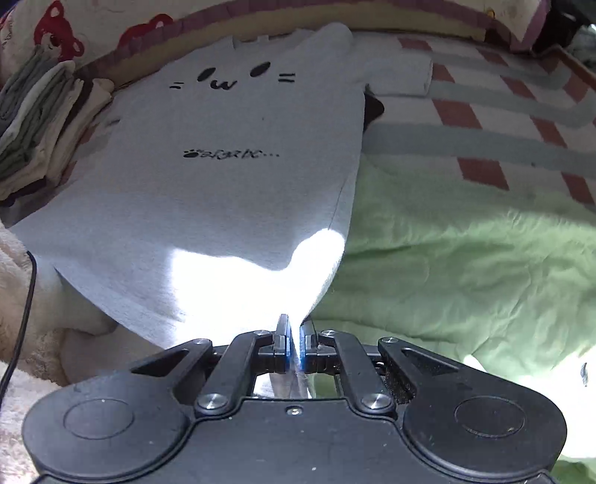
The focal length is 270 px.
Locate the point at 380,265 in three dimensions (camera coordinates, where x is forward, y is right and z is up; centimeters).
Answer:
(24.5, 7.8, -0.6)

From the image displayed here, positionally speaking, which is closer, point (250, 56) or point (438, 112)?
point (438, 112)

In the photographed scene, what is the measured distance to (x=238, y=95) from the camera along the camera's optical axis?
411 mm

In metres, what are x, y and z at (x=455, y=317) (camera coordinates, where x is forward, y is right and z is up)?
(0.217, 0.144, -0.052)

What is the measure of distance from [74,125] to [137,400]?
80.2 cm

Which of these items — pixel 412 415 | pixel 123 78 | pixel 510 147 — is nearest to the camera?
pixel 412 415

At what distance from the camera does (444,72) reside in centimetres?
38.9

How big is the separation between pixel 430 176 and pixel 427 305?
16.6 centimetres

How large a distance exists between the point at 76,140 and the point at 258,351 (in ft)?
2.582

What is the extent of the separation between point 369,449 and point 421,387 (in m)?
0.024

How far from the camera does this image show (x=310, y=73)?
407 millimetres

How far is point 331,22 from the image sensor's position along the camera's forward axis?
0.460 m

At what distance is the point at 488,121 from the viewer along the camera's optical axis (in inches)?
12.90

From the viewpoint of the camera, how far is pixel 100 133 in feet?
1.694

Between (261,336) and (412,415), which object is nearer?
(412,415)

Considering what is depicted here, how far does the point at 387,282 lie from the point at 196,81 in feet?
1.766

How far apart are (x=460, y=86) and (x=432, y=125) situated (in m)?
0.158

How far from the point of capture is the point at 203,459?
0.129 ft

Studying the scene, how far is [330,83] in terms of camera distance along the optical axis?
386 mm

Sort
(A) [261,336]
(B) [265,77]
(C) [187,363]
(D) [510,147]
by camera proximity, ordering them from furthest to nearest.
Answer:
1. (B) [265,77]
2. (D) [510,147]
3. (A) [261,336]
4. (C) [187,363]

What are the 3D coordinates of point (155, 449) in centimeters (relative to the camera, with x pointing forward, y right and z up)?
(3.8, -2.6, -3.6)

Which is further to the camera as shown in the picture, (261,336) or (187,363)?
(261,336)

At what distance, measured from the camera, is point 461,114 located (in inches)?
13.33
